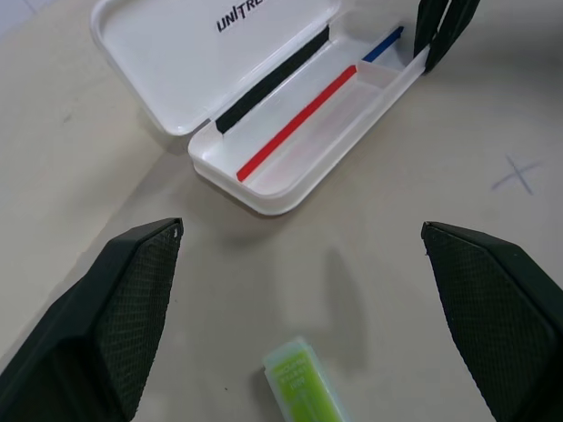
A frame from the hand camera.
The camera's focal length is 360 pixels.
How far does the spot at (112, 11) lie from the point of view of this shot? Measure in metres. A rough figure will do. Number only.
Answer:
0.20
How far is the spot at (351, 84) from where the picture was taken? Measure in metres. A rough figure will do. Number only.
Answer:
0.27
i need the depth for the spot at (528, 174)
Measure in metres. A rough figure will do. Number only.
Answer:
0.19
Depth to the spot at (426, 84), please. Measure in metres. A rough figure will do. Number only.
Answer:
0.24
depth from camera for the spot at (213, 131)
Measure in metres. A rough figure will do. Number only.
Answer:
0.26
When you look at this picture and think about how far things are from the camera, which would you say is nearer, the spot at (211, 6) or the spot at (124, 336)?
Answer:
spot at (124, 336)
